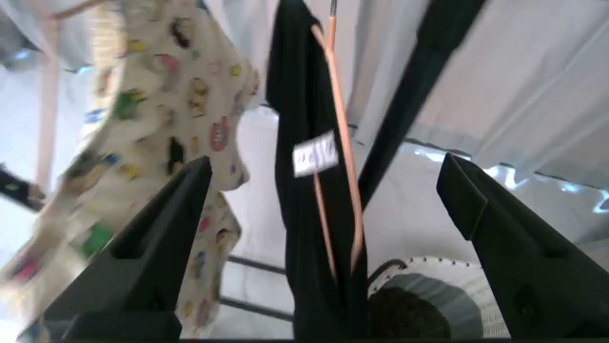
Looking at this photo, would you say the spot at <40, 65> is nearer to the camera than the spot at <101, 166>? No.
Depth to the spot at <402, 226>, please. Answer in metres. 1.200 metres.
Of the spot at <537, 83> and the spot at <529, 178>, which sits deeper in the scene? The spot at <529, 178>.
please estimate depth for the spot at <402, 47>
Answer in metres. 0.928 metres.
